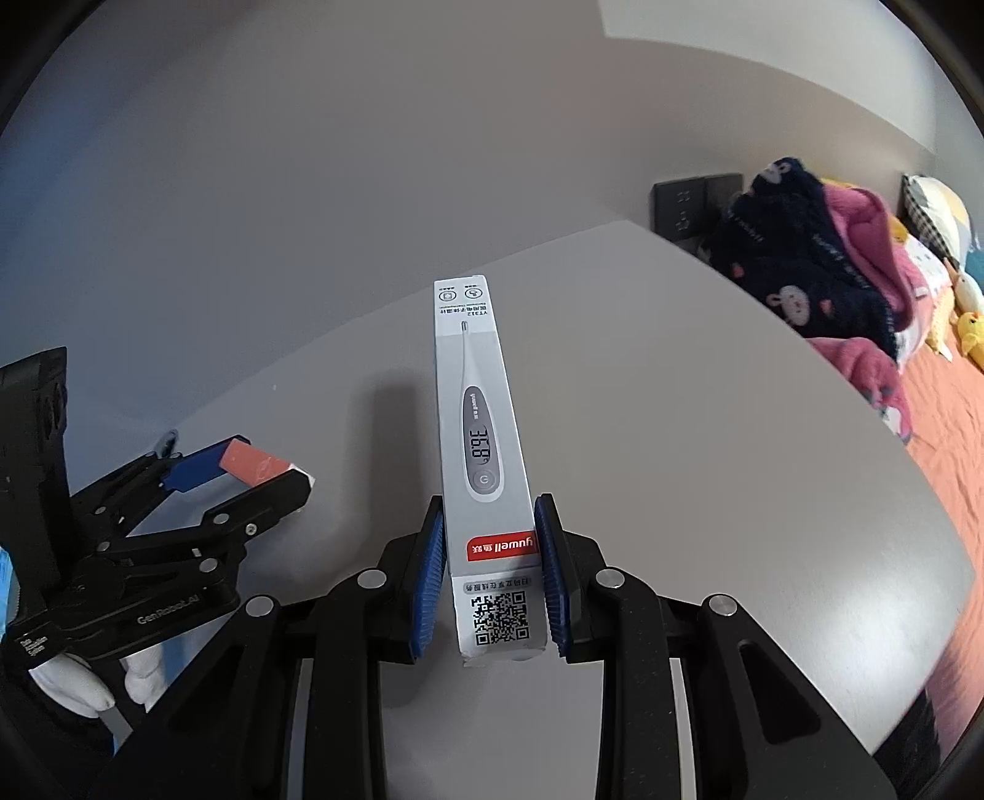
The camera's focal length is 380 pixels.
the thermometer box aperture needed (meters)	0.025
